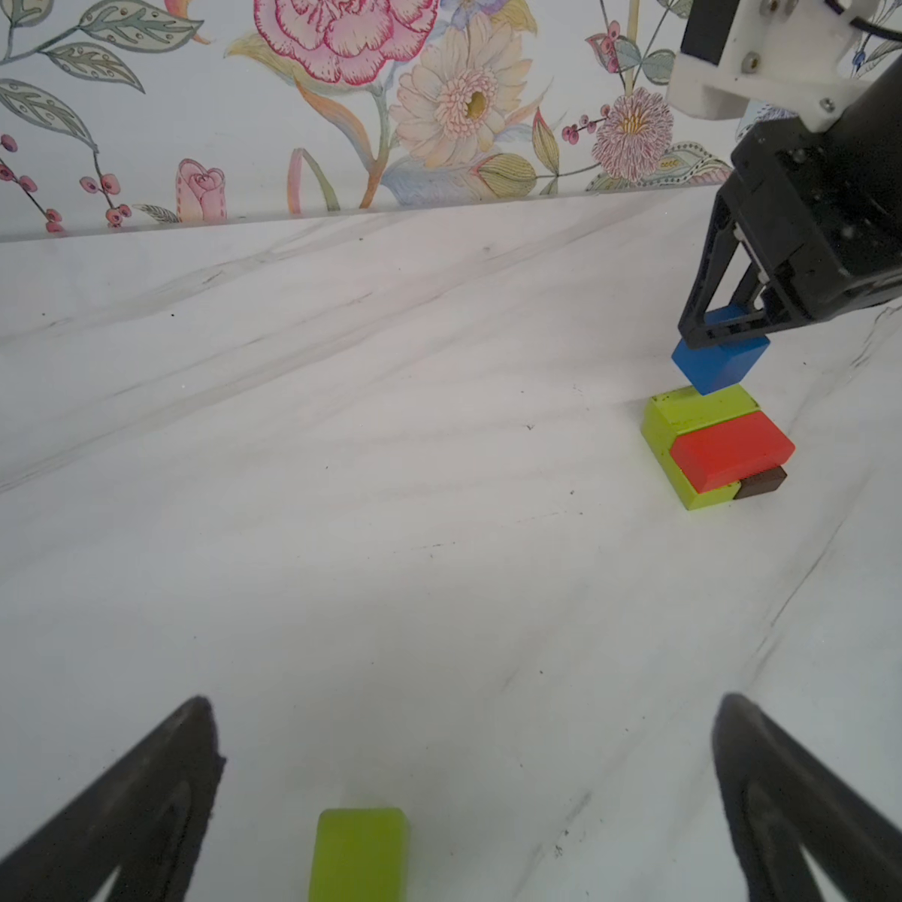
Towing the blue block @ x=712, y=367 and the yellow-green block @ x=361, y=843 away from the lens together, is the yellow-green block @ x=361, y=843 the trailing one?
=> yes
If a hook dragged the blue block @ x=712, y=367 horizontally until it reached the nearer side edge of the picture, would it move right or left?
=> right
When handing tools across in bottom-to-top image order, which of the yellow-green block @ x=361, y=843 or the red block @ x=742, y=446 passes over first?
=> the yellow-green block
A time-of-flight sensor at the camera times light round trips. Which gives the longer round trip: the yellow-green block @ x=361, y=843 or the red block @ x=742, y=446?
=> the red block
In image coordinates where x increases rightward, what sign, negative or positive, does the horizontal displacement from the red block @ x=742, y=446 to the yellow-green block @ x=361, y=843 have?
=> negative
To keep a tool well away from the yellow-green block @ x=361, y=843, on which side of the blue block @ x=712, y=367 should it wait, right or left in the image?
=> right
